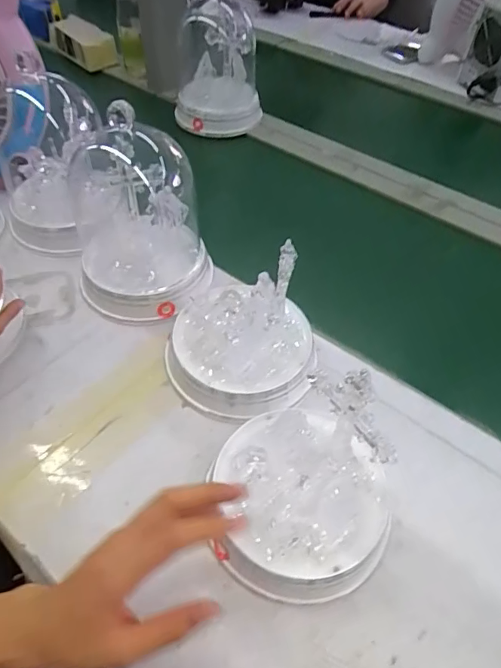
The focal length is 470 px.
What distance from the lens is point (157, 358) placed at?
48.6cm

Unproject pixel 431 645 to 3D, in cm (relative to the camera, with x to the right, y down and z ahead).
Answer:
(12.9, 22.3, 33.9)

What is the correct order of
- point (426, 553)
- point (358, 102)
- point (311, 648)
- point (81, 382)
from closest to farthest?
point (311, 648) → point (426, 553) → point (81, 382) → point (358, 102)

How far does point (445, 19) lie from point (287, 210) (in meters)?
0.608

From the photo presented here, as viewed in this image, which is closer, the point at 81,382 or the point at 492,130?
the point at 81,382

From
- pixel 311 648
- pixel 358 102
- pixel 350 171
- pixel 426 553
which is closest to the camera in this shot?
pixel 311 648

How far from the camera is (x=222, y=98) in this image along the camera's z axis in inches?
31.58

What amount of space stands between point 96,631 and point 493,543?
31.5 centimetres

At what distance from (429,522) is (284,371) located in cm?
17.6

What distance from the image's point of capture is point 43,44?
43.23 inches

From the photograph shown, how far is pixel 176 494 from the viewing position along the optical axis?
289 millimetres

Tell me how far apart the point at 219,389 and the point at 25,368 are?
20.0 centimetres

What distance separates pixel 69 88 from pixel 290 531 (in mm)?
522

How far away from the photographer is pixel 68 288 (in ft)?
1.799

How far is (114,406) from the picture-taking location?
450mm

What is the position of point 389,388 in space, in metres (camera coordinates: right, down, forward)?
(0.133, 0.052, 0.455)

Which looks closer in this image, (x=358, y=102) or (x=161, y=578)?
(x=161, y=578)

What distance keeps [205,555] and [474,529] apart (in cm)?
22.6

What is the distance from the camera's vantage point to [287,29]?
1136 mm

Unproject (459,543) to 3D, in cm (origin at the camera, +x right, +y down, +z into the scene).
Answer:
(17.2, 17.2, 38.9)

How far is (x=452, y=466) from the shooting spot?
1.405 feet

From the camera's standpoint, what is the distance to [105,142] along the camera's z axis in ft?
1.508
